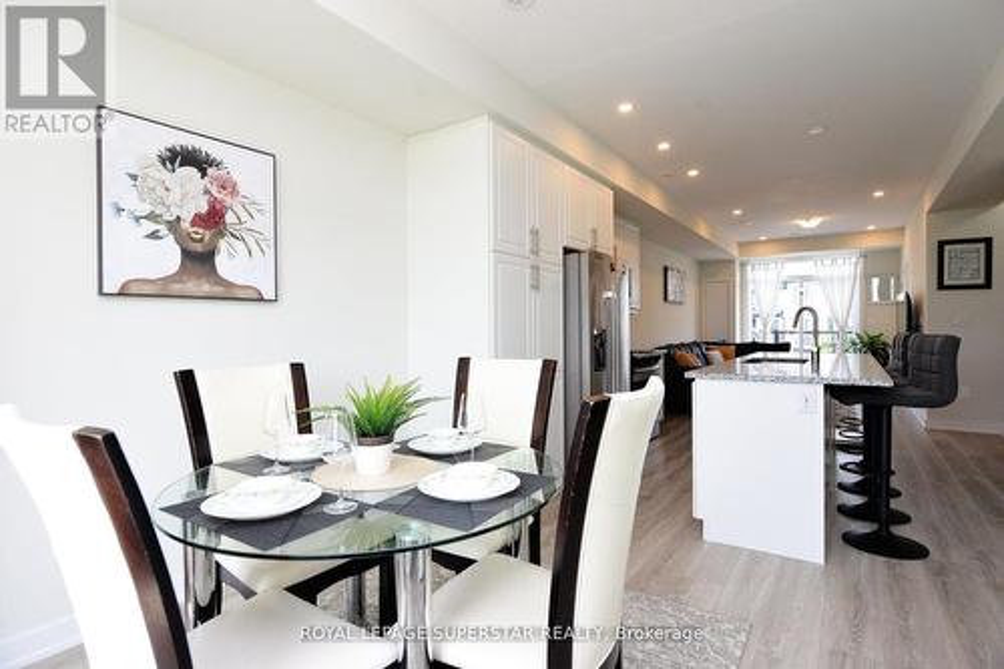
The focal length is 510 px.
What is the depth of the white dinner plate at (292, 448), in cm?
163.7
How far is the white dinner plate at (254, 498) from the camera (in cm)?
120.7
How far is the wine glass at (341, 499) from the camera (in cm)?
133.7
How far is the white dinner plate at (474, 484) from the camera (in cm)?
128.0
